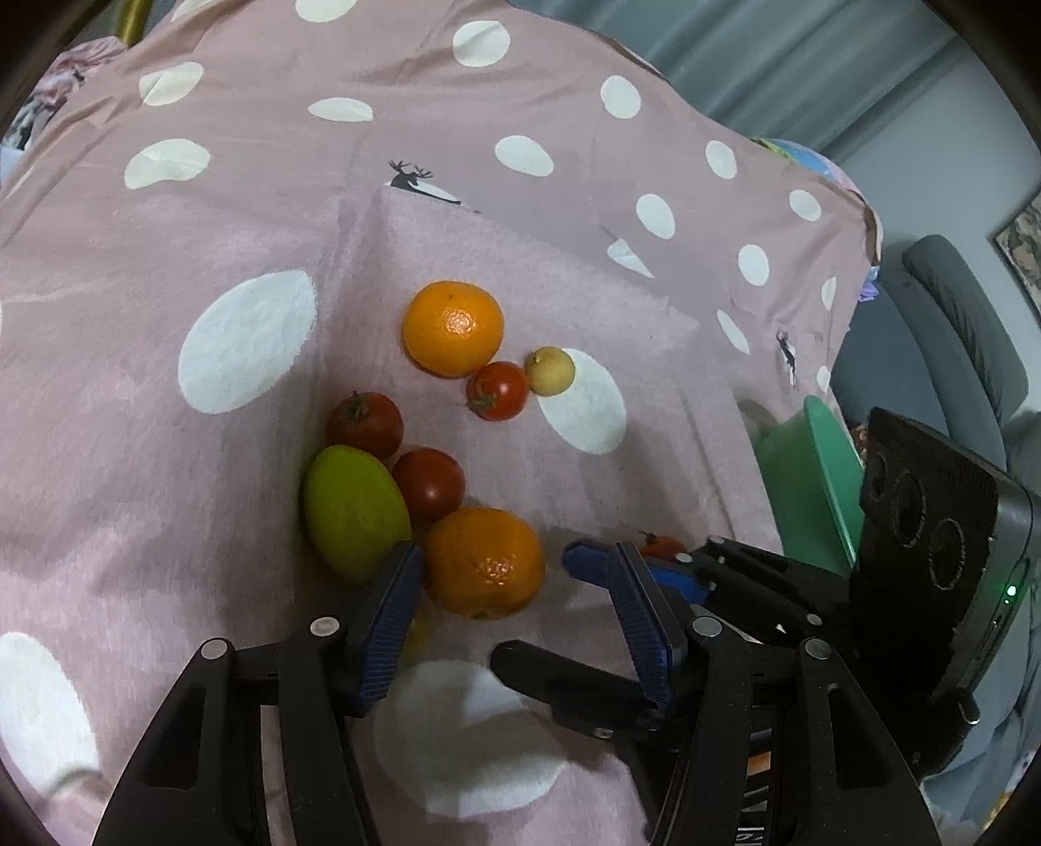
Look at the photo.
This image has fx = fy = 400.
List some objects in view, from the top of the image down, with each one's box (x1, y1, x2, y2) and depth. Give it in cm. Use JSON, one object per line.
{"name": "orange fruit", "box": [402, 280, 504, 378], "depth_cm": 16.4}
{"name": "small yellow fruit", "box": [524, 347, 575, 397], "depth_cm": 20.6}
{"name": "red tomato", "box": [466, 362, 530, 421], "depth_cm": 18.0}
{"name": "red tomato", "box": [326, 392, 403, 460], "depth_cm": 13.4}
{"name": "green oval fruit", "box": [303, 445, 411, 584], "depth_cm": 11.1}
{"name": "red tomato", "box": [392, 448, 466, 523], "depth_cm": 14.0}
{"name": "orange fruit", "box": [426, 508, 545, 620], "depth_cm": 11.9}

